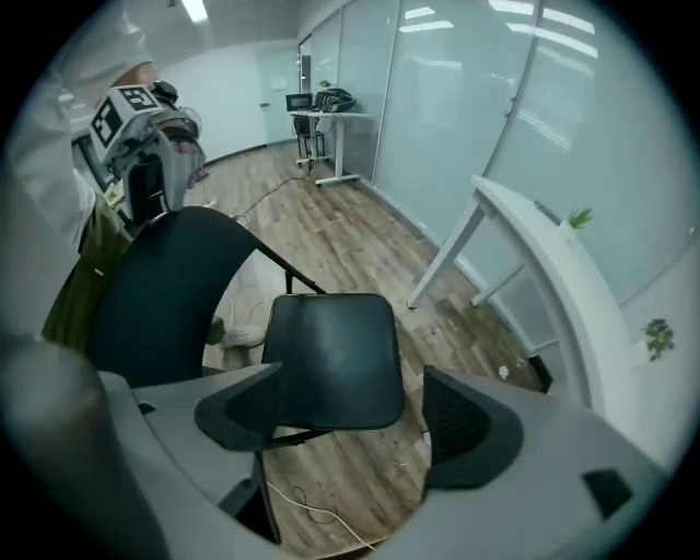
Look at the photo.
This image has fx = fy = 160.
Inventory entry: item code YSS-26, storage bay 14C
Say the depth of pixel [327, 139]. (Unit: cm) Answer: 218.8 centimeters.
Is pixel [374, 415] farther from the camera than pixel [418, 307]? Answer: Nope.
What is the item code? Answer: YSS-26
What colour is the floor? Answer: The floor is a brown wood colour.
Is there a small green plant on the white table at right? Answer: Yes, there is
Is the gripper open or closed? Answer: It's open
